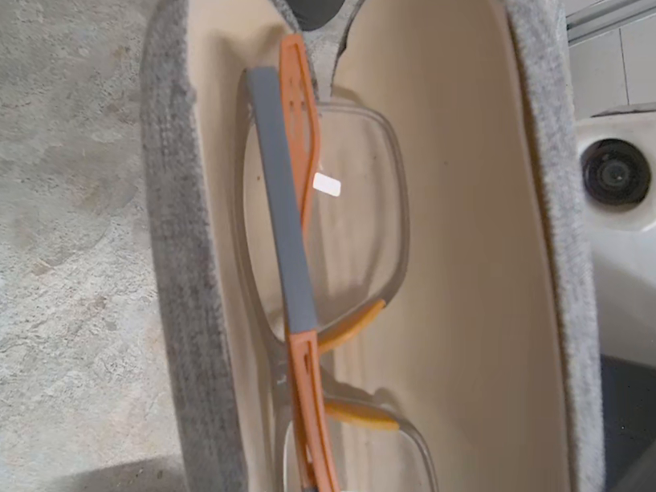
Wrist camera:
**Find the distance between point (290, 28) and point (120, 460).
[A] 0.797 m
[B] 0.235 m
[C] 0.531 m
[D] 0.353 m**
B

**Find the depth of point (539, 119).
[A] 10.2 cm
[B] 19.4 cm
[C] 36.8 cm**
A

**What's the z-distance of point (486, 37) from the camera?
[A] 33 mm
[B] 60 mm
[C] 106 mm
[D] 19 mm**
C

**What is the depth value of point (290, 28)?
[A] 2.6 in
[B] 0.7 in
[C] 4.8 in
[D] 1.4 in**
C

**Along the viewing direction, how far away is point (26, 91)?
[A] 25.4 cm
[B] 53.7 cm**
A

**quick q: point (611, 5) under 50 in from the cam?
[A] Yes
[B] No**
A

